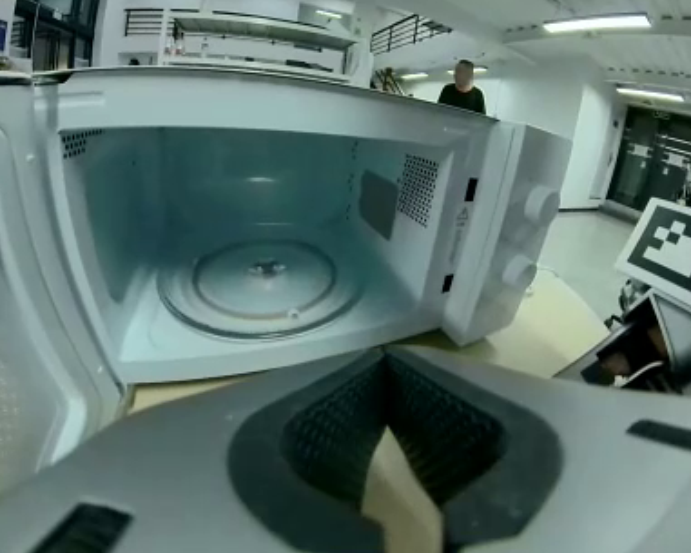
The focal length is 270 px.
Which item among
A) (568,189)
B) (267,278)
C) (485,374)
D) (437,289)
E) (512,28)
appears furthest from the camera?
(568,189)

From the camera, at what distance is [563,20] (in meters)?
1.521

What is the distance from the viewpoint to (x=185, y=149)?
0.338m

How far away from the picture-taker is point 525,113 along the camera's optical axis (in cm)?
373.0

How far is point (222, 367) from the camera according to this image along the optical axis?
244mm

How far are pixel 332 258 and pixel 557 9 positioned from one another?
433.7cm

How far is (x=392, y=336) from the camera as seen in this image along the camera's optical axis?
11.63 inches

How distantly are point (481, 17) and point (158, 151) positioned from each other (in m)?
4.797

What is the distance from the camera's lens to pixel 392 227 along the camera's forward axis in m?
0.320

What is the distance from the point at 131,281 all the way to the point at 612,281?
329.0 cm

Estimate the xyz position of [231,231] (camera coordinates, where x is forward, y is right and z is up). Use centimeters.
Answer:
(40.9, -17.6, 6.5)

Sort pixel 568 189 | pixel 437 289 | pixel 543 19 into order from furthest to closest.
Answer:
pixel 568 189
pixel 543 19
pixel 437 289

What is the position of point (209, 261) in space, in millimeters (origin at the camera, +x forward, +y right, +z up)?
(349, -177, 14)

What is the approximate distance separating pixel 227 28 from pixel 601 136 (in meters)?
6.140

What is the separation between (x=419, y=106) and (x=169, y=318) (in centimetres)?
29.2

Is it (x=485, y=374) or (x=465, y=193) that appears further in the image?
(x=465, y=193)

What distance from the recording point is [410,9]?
2.437 meters

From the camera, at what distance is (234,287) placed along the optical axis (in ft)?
1.031

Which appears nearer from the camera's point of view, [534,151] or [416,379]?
[416,379]

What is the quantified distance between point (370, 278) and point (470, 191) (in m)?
0.165

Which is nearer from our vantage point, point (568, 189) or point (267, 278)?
point (267, 278)

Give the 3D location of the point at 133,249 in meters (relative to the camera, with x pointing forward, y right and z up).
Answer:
(0.280, -0.242, 0.020)

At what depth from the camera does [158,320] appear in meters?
0.249
